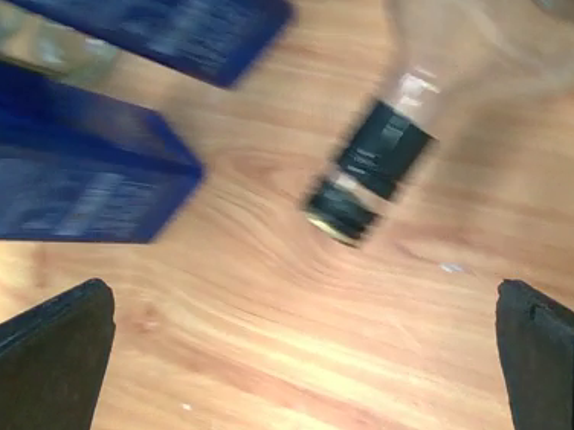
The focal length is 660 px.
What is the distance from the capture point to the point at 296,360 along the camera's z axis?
0.34 metres

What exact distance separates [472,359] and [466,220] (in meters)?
0.06

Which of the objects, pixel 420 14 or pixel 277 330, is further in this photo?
pixel 277 330

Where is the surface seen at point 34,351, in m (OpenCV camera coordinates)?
(-0.041, 0.023, 0.111)

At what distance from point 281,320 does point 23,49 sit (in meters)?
0.20

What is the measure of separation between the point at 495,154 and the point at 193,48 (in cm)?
15.2

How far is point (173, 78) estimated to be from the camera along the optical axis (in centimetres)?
39.0

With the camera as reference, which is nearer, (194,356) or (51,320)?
(51,320)

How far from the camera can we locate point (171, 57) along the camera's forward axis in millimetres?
314

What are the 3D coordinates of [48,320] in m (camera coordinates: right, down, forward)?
(-0.041, 0.019, 0.117)

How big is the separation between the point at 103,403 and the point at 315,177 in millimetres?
192

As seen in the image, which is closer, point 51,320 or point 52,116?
point 51,320

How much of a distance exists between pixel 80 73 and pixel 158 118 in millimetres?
64

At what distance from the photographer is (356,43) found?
0.33 metres

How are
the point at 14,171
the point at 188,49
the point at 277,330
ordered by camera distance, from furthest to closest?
the point at 277,330 → the point at 188,49 → the point at 14,171

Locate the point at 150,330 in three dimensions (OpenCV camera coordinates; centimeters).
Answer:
(-7.9, 6.7, 38.8)

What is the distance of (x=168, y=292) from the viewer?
0.38 meters

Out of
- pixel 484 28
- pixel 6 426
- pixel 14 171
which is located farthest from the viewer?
pixel 14 171

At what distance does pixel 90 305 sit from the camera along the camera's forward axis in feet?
0.45

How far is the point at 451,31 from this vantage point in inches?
8.43

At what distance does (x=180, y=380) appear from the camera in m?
0.38

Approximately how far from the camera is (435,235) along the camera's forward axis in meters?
0.31

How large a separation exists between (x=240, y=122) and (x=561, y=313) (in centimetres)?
27.1
